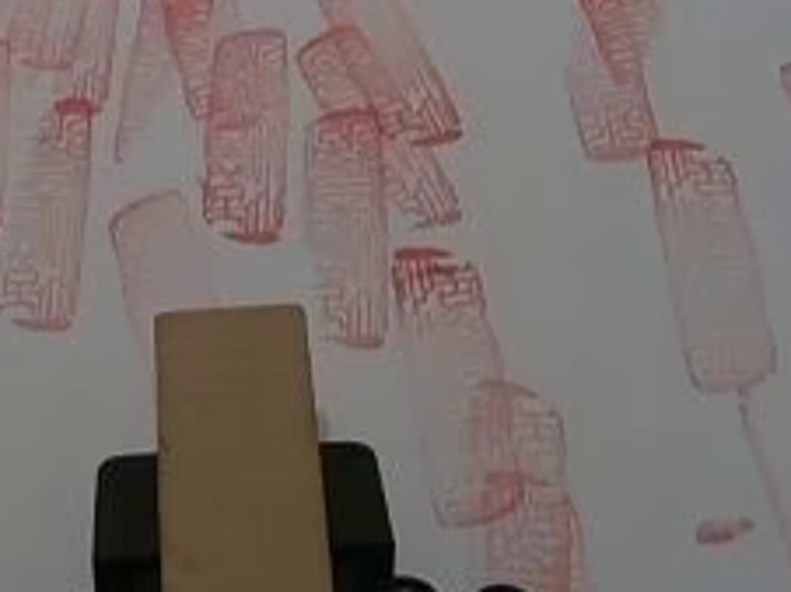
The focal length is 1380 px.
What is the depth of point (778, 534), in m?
0.180
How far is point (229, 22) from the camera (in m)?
0.221
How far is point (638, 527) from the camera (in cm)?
18.3
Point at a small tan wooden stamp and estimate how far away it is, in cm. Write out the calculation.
Position in the image: (239, 467)
Edge pixels: (158, 540), (326, 532)
Apparent size = √((326 − 158)² + (540 − 532)²) = 168 px
Actual size ≈ 1.9 cm
Distance from the camera = focal length × actual size / apparent size = 1380 × 1.9 / 168 = 15.6 cm
